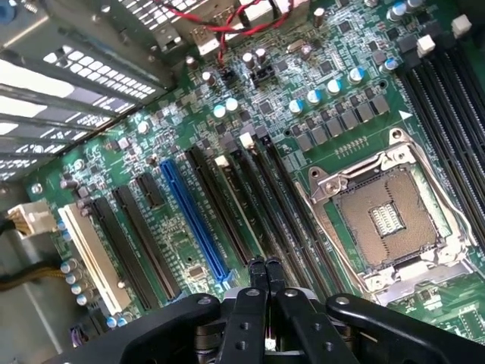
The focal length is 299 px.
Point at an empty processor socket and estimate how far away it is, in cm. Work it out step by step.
Location: (383, 216)
Edges: (355, 163), (429, 278)
Span in the image = sqrt((429 - 355)^2 + (278 - 163)^2) = 137 px
Actual span: about 8.5 cm
Depth = focal length * actual span / span in the image = 299 * 8.5 / 137 = 18.6 cm
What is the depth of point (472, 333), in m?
0.193
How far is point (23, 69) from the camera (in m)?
0.119
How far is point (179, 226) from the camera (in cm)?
21.6
